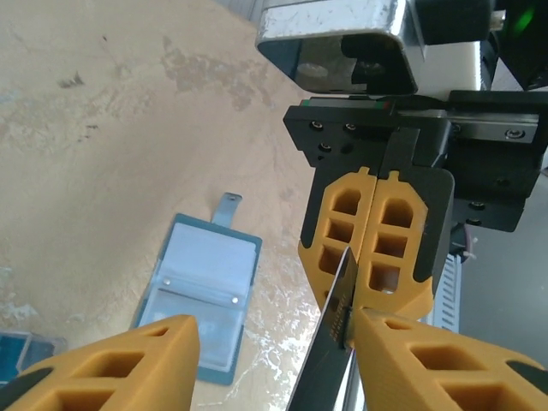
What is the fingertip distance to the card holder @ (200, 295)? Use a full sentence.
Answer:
The gap between the jaw tips and the card holder @ (200, 295) is about 264mm.
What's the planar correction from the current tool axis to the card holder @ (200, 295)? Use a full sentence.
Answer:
To line the gripper up with the card holder @ (200, 295) in its own frame, it should move 74mm to the left and 162mm down.
